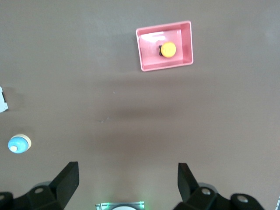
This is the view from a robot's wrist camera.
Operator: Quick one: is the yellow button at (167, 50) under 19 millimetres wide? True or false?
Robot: False.
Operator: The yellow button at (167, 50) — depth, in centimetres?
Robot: It's 43.9 centimetres away.
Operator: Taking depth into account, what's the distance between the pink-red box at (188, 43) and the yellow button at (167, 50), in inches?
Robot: About 2.8 inches, straight-line.
